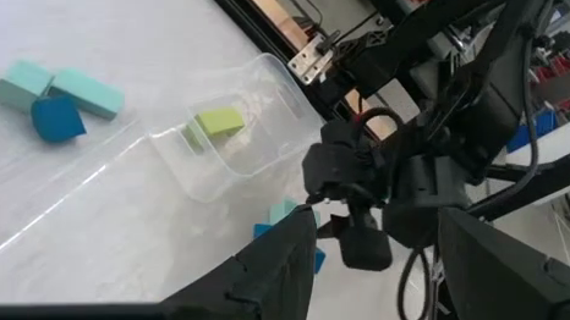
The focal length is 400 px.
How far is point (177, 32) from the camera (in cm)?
54.3
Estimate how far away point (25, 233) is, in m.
0.307
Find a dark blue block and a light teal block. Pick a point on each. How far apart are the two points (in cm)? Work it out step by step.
Dark blue block: at (55, 117), depth ~ 34.5 cm
Light teal block: at (23, 84), depth ~ 33.3 cm
Gap across the image ~ 3.3 cm
Depth gap = 34.5 - 33.3 = 1.2 cm
Straight-line distance = sqrt(gap across the image**2 + depth gap**2) = sqrt(3.3**2 + 1.2**2) = 3.5 cm
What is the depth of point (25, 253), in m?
0.301
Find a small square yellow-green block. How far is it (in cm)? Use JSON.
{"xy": [222, 120], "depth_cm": 48.0}
